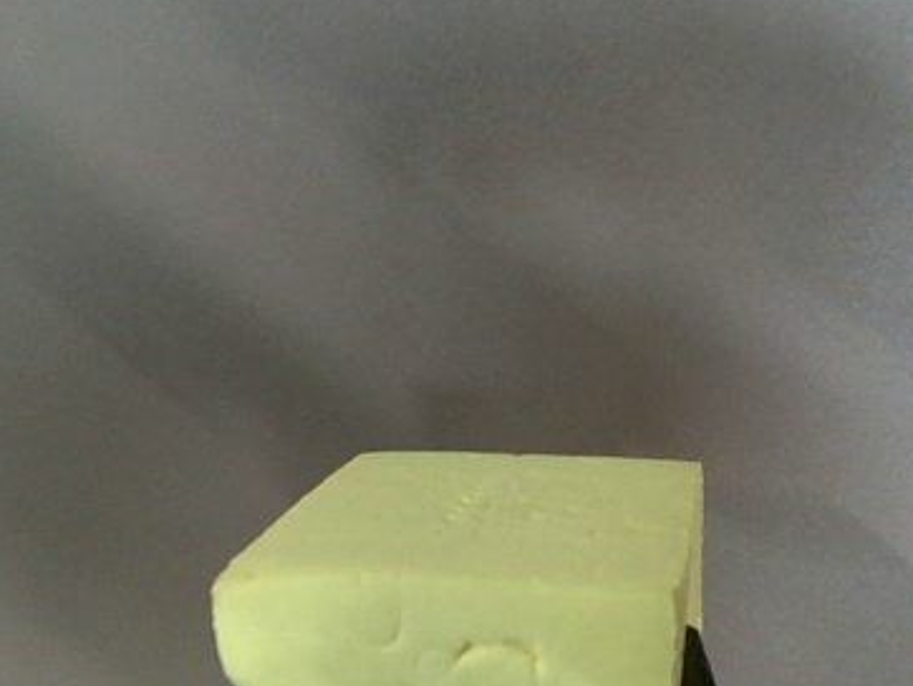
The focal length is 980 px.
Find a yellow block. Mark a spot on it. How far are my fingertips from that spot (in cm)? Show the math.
Where the fingertips would meet: pixel (483, 666), depth: about 16.4 cm
Yellow block: pixel (450, 629), depth: about 11.6 cm
Forward = object depth - fingertip depth = 11.6 - 16.4 = -4.8 cm
Right of the fingertips: about -0.1 cm
Down from the fingertips: about -2.2 cm
Total distance = sqrt(forward^2 + right^2 + down^2) = sqrt((-4.8)^2 + (-0.1)^2 + (-2.2)^2) = 5.3 cm
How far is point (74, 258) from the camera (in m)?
0.24
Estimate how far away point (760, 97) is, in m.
0.19
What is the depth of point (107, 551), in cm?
25.9
